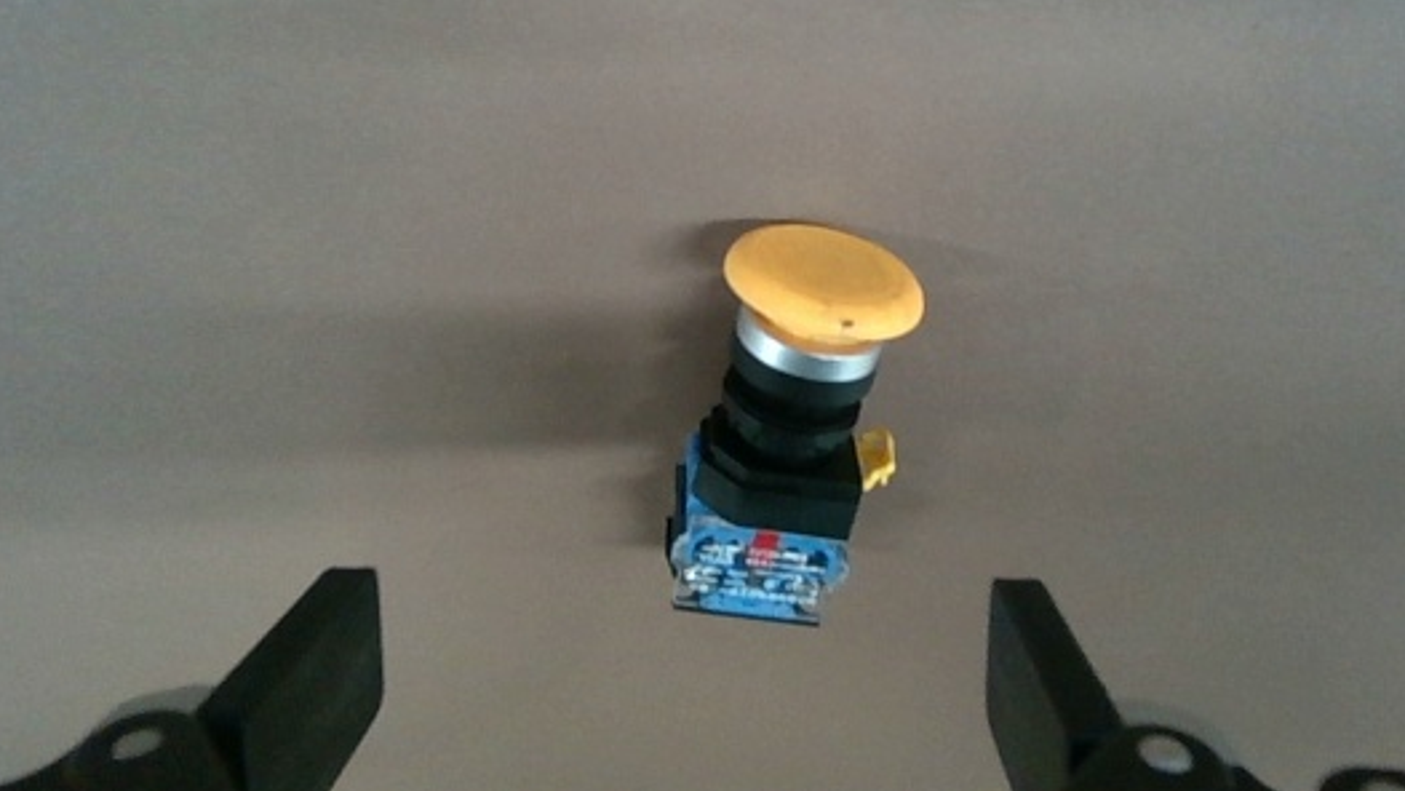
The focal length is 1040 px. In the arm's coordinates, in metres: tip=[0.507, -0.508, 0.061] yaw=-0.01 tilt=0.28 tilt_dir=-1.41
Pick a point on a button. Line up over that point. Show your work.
Button: at (789, 407)
Where the gripper would land: (687, 473)
Offset right in the image ≈ 0.020 m
Offset up in the image ≈ 0.018 m
Image right, in the arm's axes = (cos(yaw), sin(yaw)) = (cos(-0.01), sin(-0.01)) = (1.000, -0.010)
Image up, in the arm's axes = (-sin(yaw), cos(yaw)) = (0.010, 1.000)
Move = offset right × image right + offset up × image up = 0.020 × (1.000, -0.010) + 0.018 × (0.010, 1.000) = (0.020, 0.018) m
Target = tip + move = (0.507, -0.508) + (0.020, 0.018) = (0.527, -0.490) m
Length of the move = √(0.020² + 0.018²) = 0.027 m
Lined up already (within 0.02 m)? 0.027 ≥ 0.02, so no
